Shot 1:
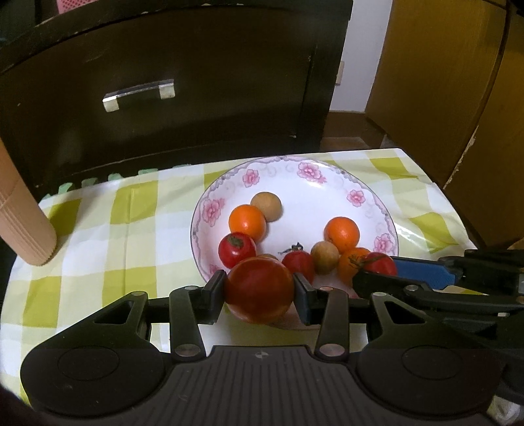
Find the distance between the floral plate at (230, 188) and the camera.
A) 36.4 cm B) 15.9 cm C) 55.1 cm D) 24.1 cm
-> D
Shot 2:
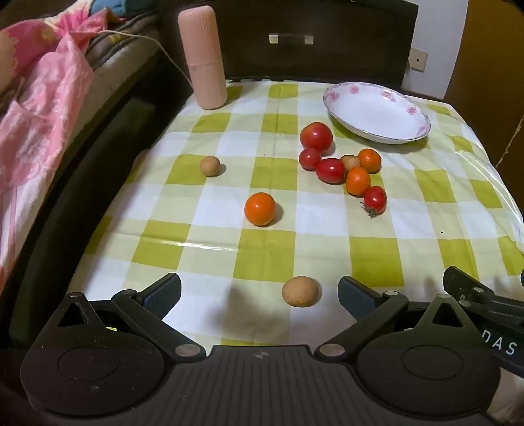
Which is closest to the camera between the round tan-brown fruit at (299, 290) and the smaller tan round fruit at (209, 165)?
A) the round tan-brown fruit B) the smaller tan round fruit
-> A
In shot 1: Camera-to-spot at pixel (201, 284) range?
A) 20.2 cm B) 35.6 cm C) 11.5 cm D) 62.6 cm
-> A
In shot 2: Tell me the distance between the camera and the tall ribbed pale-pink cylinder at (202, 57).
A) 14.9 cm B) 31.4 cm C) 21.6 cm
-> B
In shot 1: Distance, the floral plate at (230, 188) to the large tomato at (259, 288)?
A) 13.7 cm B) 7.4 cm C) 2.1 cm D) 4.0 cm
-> A
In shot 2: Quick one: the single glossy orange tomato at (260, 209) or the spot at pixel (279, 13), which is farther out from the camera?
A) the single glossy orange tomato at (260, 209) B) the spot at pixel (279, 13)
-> B
